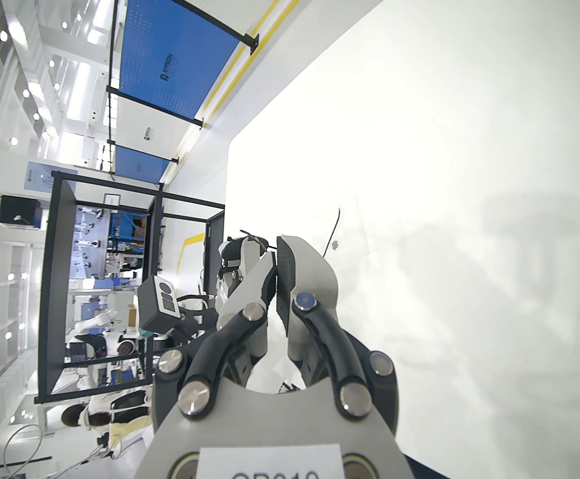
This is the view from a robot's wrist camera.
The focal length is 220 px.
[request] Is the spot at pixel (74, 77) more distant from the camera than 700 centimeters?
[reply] nope
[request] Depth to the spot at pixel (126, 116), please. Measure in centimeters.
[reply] ~321.2 centimeters
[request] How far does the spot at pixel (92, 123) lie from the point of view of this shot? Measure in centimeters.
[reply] ~391.0 centimeters
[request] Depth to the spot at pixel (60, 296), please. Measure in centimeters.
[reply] ~77.1 centimeters
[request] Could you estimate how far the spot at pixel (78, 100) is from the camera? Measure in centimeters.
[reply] ~368.0 centimeters
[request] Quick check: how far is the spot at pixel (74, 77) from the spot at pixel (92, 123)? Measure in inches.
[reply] ~31.5 inches
